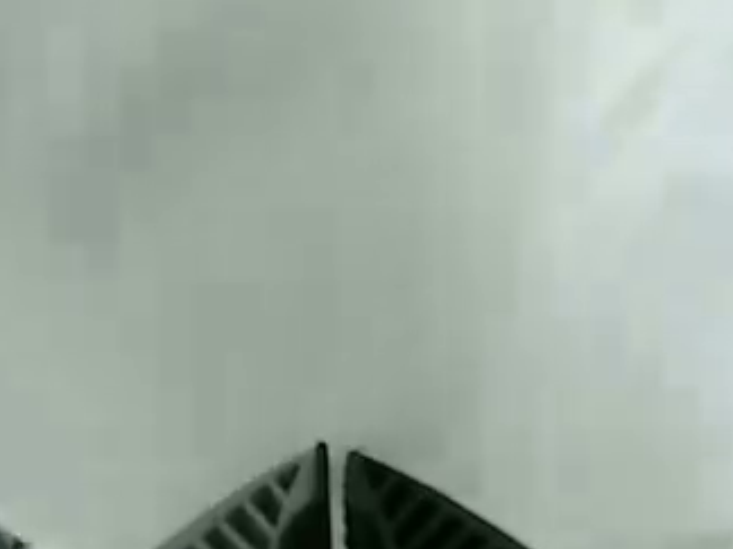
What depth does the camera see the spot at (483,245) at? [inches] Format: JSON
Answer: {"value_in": 5.3}
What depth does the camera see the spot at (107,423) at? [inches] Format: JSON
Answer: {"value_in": 5.8}
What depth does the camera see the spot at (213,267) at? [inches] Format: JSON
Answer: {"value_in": 5.4}
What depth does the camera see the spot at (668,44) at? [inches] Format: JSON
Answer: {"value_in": 4.9}
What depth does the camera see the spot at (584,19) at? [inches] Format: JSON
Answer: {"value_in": 4.9}
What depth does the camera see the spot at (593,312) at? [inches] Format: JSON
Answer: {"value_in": 5.4}
